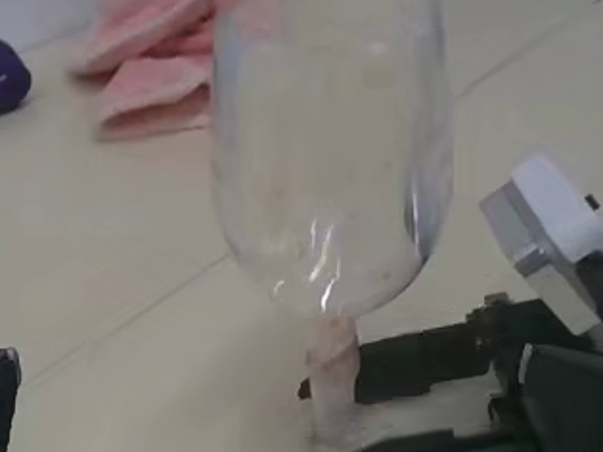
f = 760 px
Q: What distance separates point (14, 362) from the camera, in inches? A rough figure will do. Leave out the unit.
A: 4
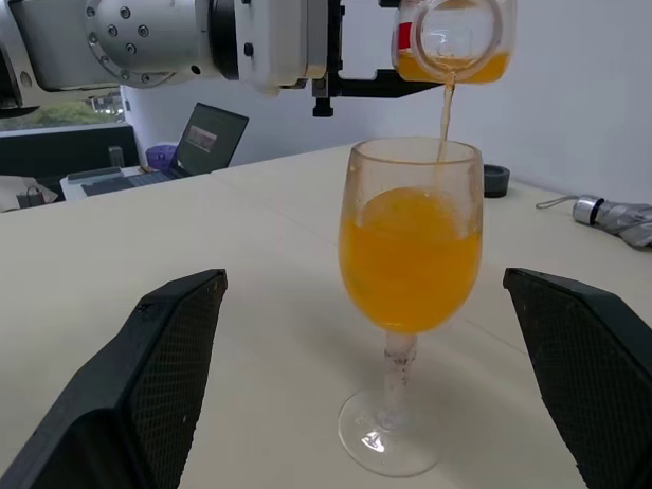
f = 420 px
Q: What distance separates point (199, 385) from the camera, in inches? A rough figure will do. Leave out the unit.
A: 3
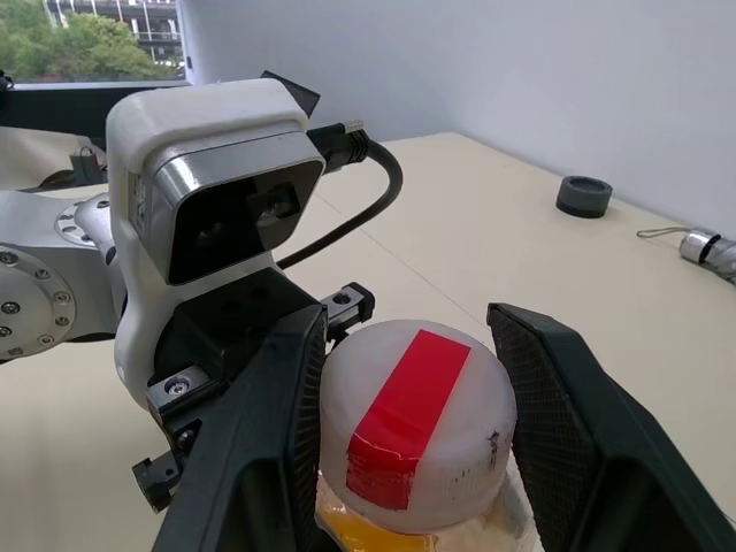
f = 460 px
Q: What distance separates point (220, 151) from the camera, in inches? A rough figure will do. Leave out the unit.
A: 4
